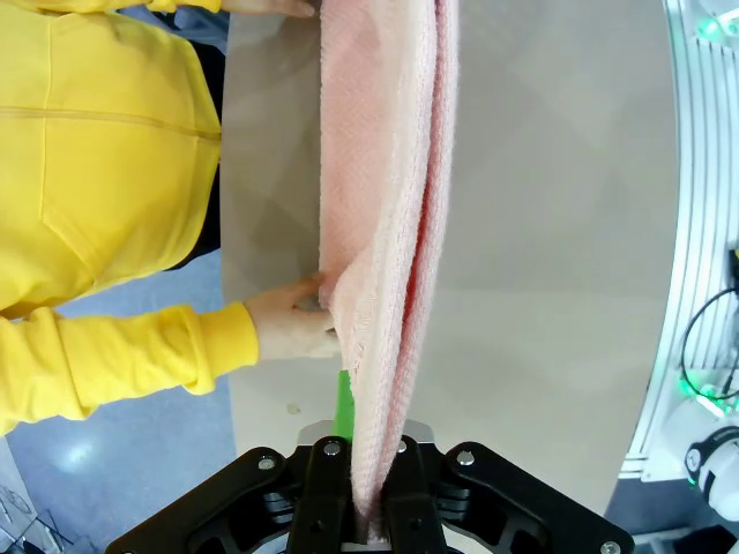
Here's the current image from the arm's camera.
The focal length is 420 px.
I need to know: is the surface at (188, 239) over 30 cm from the camera? Return a boolean. True
Is the surface at (252, 208) out past 30 cm from the camera? Return a boolean. True
Camera distance of the surface at (204, 307)? Roughly is fine. Tell me briefly. It's 157 cm away.
